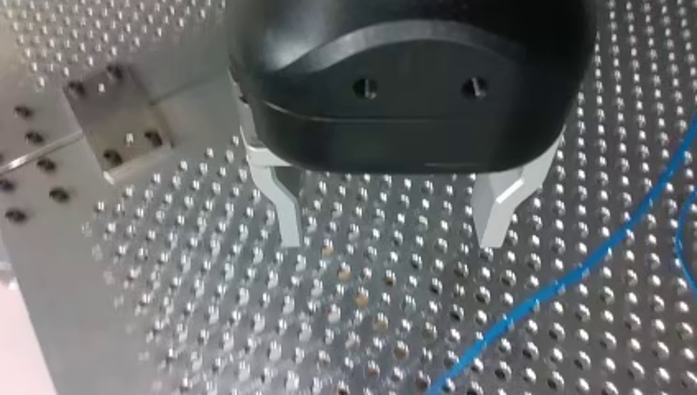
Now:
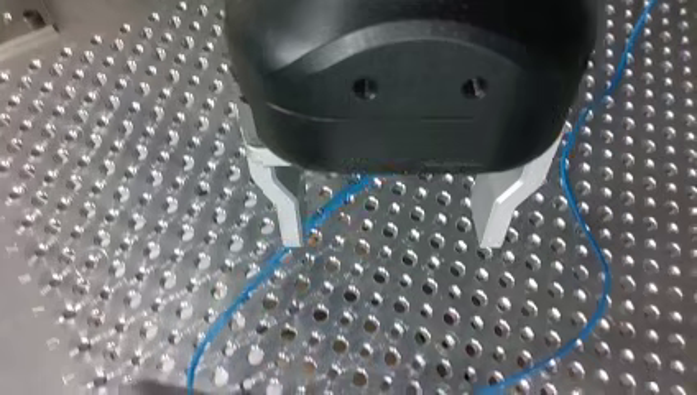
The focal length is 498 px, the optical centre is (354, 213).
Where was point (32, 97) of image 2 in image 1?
[155, 211]
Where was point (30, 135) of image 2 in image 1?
[155, 247]
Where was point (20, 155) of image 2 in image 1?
[147, 266]
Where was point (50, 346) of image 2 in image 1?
out of view
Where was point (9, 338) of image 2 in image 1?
out of view
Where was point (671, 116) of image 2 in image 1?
out of view
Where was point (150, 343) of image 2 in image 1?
out of view
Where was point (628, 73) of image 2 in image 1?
out of view
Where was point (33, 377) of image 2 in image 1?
out of view
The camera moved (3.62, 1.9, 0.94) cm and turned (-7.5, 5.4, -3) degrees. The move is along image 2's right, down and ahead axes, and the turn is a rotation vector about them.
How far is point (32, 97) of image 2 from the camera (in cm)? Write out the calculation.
Match in image 1: (155, 211)
Lens distortion: small
Corrected for the turn = (155, 211) rotated by (7.5, -5.4, 3) degrees = (98, 132)
Disparity in x = 98 - 32 = 66 px
Pixels from centre = 98 - 354 = -256 px
Depth = (focal length · move right - pixels from centre · move ahead) / disparity = (498 · 3.62 - (-256) · 0.94) / 66 = (1802.76 - (-240.64)) / 66 = 2043.4 / 66 = 31.0 cm
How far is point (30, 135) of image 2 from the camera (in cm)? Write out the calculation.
Match in image 1: (155, 247)
Lens distortion: small
Corrected for the turn = (155, 247) rotated by (7.5, -5.4, 3) degrees = (98, 170)
Disparity in x = 98 - 30 = 68 px
Pixels from centre = 98 - 354 = -256 px
Depth = (focal length · move right - pixels from centre · move ahead) / disparity = (498 · 3.62 - (-256) · 0.94) / 68 = (1802.76 - (-240.64)) / 68 = 2043.4 / 68 = 30.1 cm
